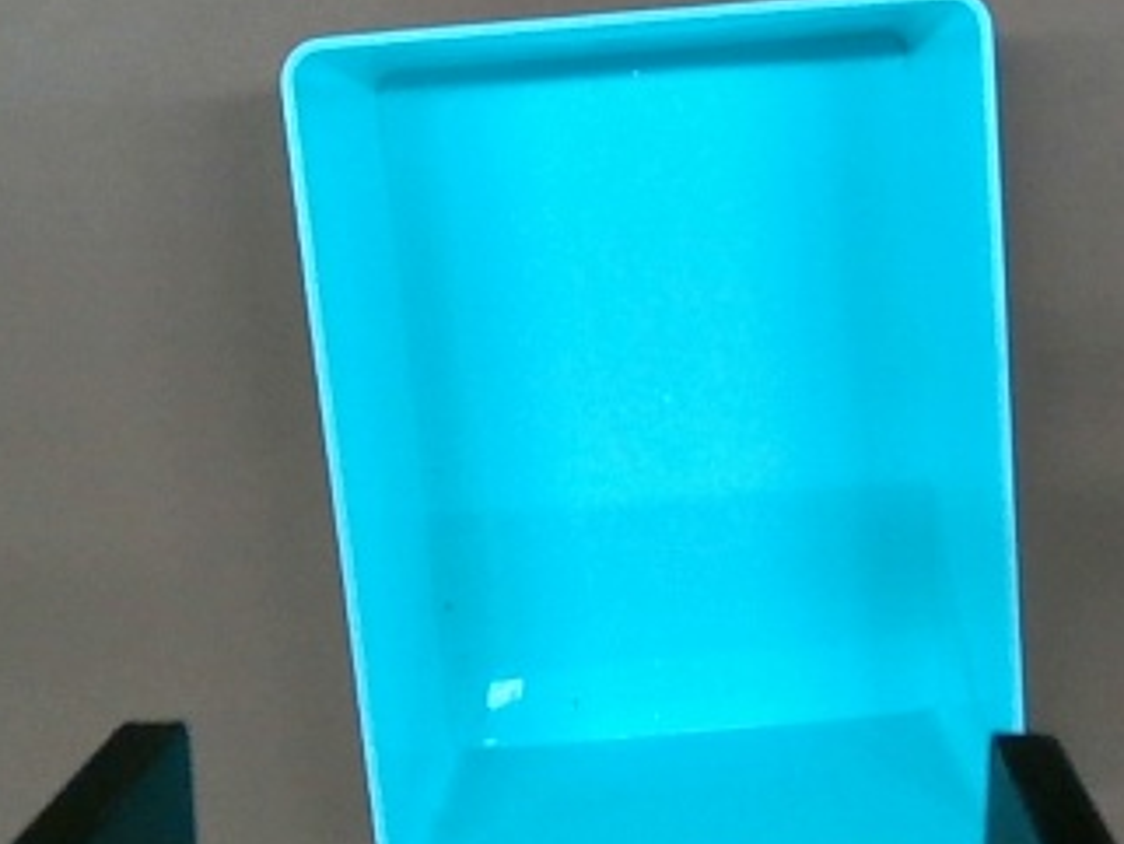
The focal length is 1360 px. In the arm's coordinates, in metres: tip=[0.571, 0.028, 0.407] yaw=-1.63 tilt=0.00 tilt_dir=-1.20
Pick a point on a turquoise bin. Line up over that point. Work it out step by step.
Turquoise bin: pixel (656, 271)
Going straight down, the gripper lands at: (652, 300)
Error right in the picture ≈ 0.002 m
Error up in the picture ≈ 0.012 m
Picture right, in the arm's axes = (cos(yaw), sin(yaw)) = (cos(-1.63), sin(-1.63)) = (-0.059, -0.998)
Picture up, in the arm's axes = (-sin(yaw), cos(yaw)) = (0.998, -0.059)
Move = error right * picture right + error up * picture up = 0.002 * (-0.059, -0.998) + 0.012 * (0.998, -0.059) = (0.012, -0.003) m
Target = tip + move = (0.571, 0.028) + (0.012, -0.003) = (0.583, 0.025) m
Length of the move = sqrt(0.012^2 + (-0.003)^2) = 0.012 m
Lined up already (within 0.02 m)? 0.012 < 0.02, so yes
